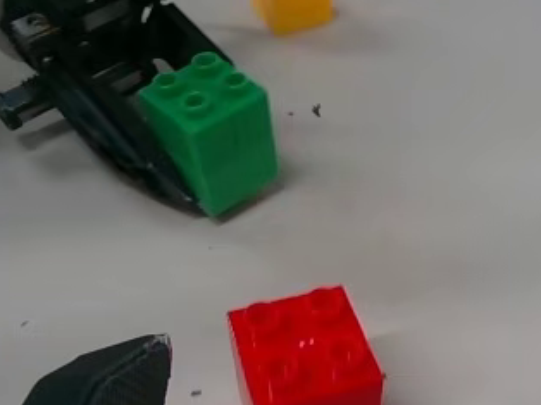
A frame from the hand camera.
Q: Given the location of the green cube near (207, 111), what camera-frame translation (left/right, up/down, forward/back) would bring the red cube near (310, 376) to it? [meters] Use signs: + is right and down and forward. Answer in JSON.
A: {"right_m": -0.033, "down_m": -0.073, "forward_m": 0.050}
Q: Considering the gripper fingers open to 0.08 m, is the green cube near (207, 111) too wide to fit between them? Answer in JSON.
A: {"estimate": false}
